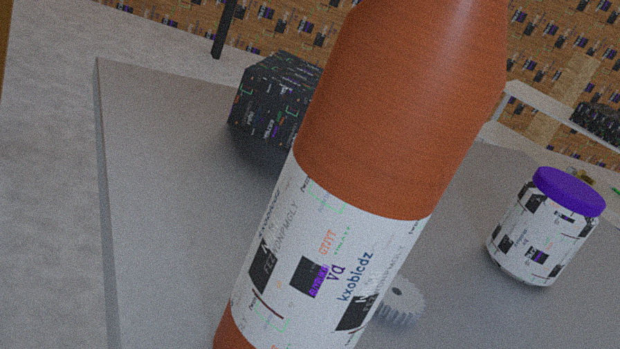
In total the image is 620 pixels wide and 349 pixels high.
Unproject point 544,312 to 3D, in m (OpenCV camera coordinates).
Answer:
(0.246, 0.144, 0.570)

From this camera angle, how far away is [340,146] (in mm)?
266

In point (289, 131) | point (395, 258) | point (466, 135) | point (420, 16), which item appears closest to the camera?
point (420, 16)

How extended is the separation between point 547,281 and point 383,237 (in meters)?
0.402

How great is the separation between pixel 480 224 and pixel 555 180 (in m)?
0.136

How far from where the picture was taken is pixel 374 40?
0.809 feet

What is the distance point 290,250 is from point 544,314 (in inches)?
15.20

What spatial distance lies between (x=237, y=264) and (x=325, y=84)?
8.75 inches

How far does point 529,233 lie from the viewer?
1.919 feet

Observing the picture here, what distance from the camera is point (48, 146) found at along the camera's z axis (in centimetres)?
202.0

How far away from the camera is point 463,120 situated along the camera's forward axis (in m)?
0.255

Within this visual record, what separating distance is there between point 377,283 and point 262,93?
386 mm

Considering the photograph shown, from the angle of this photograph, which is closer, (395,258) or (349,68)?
(349,68)

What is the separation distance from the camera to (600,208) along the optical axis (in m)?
0.565

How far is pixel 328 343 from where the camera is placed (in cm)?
31.8

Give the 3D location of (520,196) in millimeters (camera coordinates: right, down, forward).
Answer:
(233, 24, 604)

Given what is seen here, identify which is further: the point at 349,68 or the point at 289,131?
the point at 289,131

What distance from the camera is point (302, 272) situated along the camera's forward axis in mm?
296

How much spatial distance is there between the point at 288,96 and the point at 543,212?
0.307 metres

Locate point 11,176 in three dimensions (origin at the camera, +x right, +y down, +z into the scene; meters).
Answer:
(-0.985, 0.008, 1.797)

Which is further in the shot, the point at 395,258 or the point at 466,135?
the point at 395,258

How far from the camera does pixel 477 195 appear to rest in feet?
2.553

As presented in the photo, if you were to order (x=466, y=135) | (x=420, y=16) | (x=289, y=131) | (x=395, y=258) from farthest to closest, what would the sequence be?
1. (x=289, y=131)
2. (x=395, y=258)
3. (x=466, y=135)
4. (x=420, y=16)
